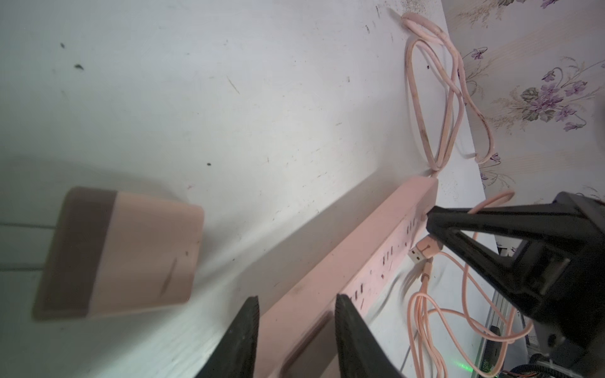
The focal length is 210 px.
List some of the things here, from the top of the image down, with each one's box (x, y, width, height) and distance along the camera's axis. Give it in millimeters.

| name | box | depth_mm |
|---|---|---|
| pink power strip | [254, 177, 184, 201] | 133 |
| pink plug adapter | [33, 187, 171, 133] | 74 |

